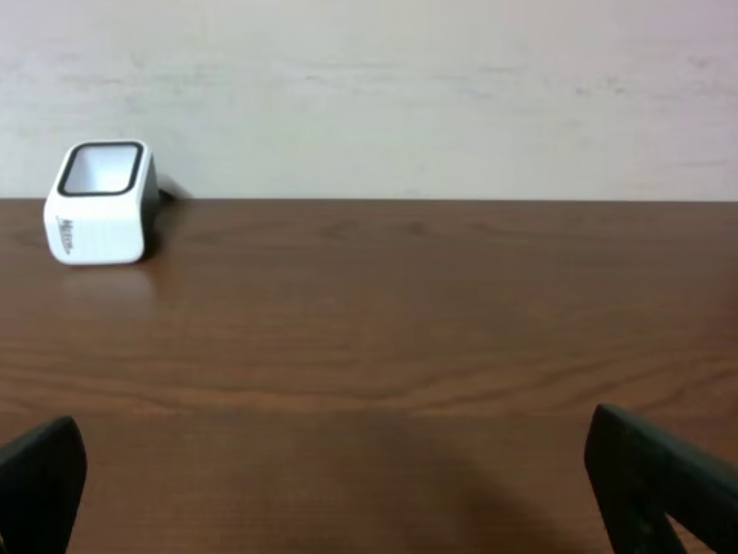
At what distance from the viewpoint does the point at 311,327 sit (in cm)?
38.7

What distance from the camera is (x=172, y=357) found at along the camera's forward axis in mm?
349

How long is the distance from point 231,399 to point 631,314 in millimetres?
322

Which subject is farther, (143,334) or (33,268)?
(33,268)

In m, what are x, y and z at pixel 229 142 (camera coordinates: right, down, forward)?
(-0.162, -0.156, 0.566)

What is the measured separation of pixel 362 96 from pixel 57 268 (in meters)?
0.360

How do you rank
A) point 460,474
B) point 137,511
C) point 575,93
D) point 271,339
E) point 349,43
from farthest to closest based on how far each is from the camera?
1. point 575,93
2. point 349,43
3. point 271,339
4. point 460,474
5. point 137,511

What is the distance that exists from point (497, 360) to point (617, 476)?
28.0cm

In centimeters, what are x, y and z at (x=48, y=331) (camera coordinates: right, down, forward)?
(-24.9, 4.3, 36.6)

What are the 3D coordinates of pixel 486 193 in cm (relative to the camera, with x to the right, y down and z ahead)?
(14.2, -10.2, 62.3)

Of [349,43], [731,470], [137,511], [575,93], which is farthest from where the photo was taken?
[575,93]

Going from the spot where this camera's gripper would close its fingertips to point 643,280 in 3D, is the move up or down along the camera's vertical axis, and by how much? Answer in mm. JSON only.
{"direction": "up", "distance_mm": 31}

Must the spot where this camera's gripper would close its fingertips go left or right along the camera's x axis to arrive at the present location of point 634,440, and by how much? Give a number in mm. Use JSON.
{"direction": "right", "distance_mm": 51}

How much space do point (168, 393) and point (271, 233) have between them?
24.1 cm

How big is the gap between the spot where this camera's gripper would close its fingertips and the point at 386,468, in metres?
0.201

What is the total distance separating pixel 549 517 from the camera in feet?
0.856

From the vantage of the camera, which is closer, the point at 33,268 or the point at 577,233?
the point at 33,268

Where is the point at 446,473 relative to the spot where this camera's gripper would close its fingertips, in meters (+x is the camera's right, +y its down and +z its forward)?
(0.051, 0.074, 0.186)

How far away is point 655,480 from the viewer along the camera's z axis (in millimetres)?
80

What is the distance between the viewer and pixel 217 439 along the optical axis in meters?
0.290

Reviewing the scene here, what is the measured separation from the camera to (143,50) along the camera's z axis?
508 millimetres

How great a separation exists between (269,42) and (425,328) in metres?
0.345

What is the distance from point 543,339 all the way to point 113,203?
14.88 inches

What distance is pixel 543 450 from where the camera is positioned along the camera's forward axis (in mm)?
298

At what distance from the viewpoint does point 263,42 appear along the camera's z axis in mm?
516

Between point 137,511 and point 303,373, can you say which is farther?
point 303,373

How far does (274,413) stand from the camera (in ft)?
1.018
